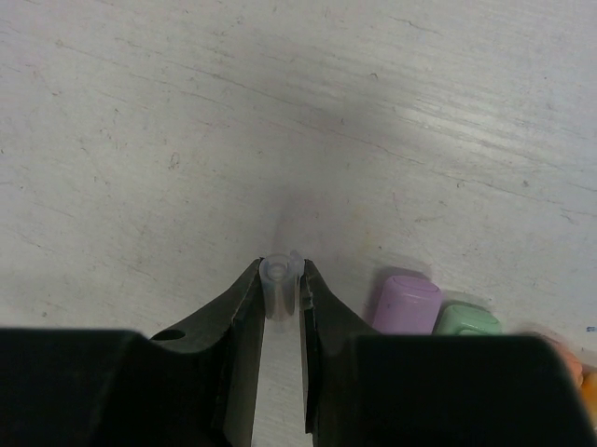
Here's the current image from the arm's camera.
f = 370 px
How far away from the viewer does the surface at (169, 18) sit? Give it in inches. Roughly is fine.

About 6 in.

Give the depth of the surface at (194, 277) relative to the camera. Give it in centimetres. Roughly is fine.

Its depth is about 18 cm.

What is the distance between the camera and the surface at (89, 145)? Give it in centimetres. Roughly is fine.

Roughly 17 cm.

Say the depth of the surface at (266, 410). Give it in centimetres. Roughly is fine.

Around 19 cm.

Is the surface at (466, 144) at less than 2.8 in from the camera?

nope

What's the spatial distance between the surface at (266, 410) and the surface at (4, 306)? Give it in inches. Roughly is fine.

About 6 in, straight-line.

